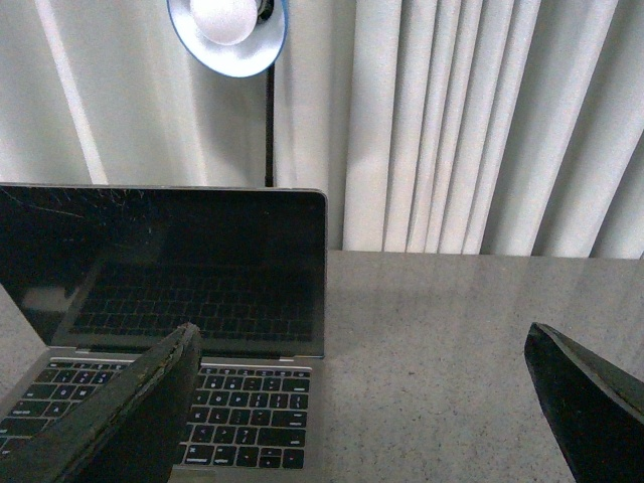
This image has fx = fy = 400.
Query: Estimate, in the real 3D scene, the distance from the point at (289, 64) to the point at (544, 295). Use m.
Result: 0.450 m
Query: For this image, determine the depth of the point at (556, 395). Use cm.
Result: 8.8 cm
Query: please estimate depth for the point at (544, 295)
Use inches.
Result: 21.3 in
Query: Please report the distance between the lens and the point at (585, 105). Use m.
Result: 0.537 m
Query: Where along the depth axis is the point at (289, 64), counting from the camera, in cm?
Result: 48.4 cm
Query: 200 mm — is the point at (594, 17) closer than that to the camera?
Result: No
